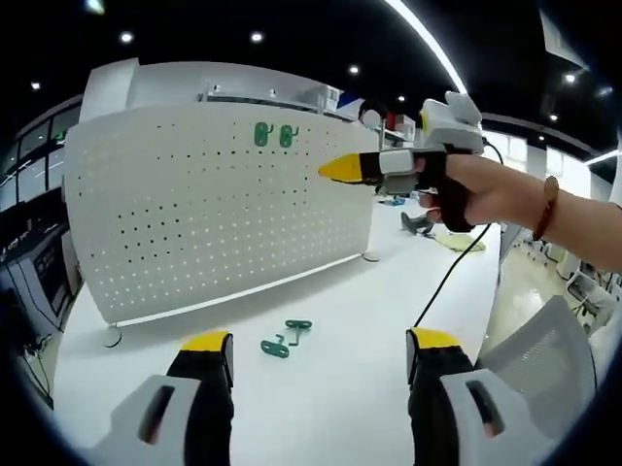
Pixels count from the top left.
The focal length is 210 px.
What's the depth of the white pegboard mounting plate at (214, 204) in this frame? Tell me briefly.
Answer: Depth: 12.3in.
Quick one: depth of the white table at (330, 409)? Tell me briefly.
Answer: Looks like 7.3in.
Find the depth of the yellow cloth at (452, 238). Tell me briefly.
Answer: 31.3in, roughly.
